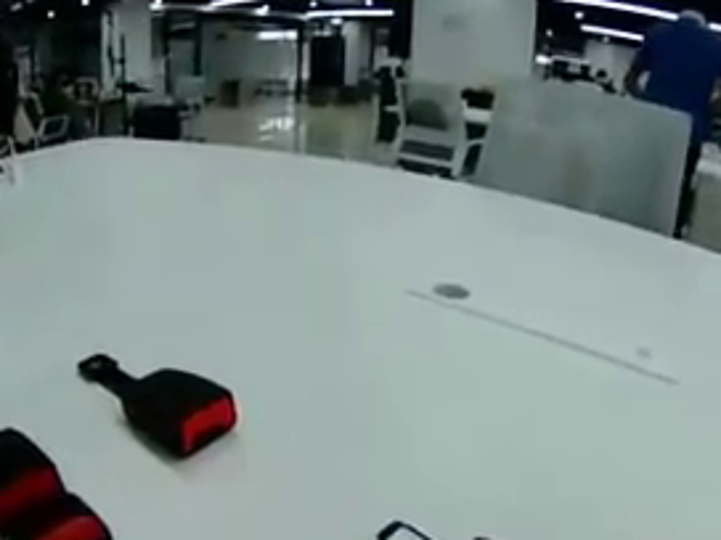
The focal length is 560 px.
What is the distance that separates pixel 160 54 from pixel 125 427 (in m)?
6.856

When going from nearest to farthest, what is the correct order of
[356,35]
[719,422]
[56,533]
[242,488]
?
1. [56,533]
2. [242,488]
3. [719,422]
4. [356,35]

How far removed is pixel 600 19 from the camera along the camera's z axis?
563.7 cm

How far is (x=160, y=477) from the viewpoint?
0.988ft

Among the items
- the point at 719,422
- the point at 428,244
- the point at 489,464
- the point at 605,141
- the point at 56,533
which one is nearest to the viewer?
the point at 56,533

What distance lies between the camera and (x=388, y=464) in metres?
0.332

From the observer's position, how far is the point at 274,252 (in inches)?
26.99

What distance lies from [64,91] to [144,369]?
18.671 feet

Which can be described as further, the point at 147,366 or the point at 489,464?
the point at 147,366

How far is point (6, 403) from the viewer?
1.155ft

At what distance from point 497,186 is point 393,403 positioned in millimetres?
906

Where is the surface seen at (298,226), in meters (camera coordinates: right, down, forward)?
(-0.088, -0.064, 0.803)

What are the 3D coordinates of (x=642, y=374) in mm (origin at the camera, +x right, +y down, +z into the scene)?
(263, 87, 467)

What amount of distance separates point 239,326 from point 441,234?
0.404 metres

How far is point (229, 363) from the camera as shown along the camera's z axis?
43.2 cm

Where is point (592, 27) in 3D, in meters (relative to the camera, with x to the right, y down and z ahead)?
(2.696, -2.915, 5.735)

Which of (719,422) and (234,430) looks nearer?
(234,430)

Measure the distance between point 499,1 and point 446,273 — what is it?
5.244m

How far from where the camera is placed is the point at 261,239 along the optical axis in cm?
73.4

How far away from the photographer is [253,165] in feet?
4.140

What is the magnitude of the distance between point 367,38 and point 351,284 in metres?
6.153

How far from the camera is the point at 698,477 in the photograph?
330 millimetres

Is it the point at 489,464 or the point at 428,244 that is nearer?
the point at 489,464
